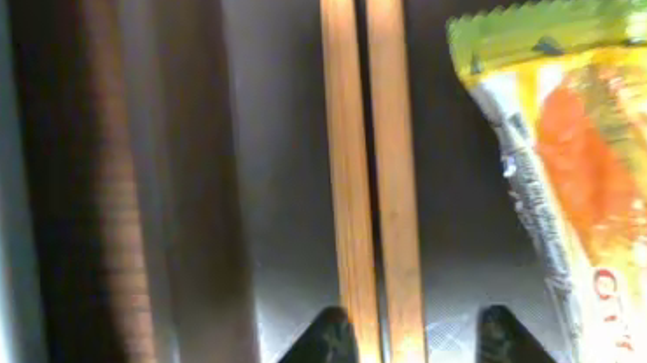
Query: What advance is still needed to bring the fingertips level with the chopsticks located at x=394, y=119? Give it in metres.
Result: 0.031 metres.
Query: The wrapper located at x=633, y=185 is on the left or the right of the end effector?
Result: Right.
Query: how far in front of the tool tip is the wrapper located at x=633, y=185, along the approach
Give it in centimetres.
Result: 1.9 centimetres.
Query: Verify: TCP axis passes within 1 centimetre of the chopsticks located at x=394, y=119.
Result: No.
